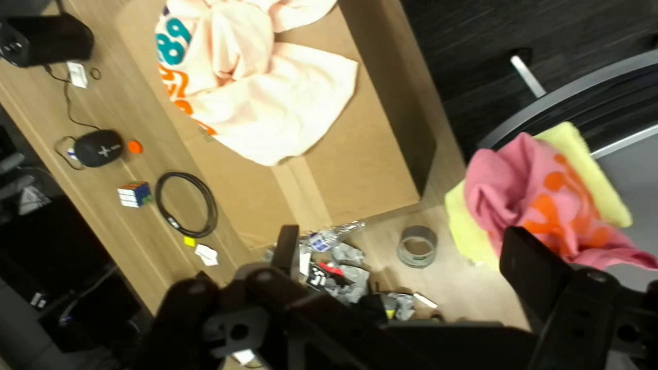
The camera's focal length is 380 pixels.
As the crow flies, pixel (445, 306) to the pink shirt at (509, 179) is 67.7 cm.
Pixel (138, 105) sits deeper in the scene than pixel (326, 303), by 91.9 cm.
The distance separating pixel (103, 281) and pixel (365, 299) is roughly 232.6 cm.
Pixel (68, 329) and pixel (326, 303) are 301.7 cm apart.
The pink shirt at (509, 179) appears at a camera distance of 35.8 cm.
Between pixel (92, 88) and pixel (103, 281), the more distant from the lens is pixel (103, 281).
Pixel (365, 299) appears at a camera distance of 98.2 cm.
